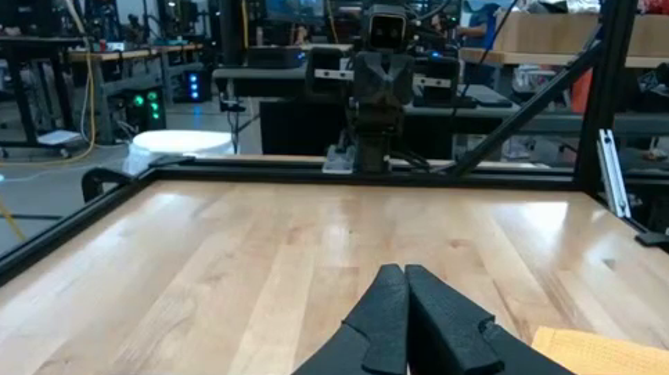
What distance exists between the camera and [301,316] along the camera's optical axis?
414 millimetres

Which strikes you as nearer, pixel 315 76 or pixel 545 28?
pixel 315 76

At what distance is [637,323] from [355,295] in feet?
0.889

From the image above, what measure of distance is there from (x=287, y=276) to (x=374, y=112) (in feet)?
1.095

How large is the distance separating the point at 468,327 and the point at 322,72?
559mm

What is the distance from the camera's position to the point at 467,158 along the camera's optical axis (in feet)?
2.484

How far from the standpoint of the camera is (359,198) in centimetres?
72.3

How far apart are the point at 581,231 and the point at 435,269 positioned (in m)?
0.249

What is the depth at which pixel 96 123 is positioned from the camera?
4037mm

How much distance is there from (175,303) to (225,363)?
109 millimetres

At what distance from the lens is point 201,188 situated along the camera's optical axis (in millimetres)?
768

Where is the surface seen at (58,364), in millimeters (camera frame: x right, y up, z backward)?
(-217, -140, -356)

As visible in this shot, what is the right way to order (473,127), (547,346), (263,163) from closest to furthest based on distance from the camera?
(547,346), (263,163), (473,127)

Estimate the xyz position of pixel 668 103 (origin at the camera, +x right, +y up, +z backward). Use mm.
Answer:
(575, 146, -741)

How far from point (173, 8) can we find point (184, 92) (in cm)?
79.9

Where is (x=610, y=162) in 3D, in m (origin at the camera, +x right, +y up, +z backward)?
(0.429, 0.039, -0.671)

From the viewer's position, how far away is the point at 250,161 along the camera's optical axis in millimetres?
870

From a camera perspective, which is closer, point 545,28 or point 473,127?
point 473,127

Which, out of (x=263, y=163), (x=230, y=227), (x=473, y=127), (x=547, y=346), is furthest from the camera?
(x=473, y=127)

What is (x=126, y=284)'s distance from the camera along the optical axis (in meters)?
0.470

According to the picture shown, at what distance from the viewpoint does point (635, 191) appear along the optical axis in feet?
2.269

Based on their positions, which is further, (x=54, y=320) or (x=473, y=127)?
(x=473, y=127)

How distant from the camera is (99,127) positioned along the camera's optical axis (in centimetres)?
406.8
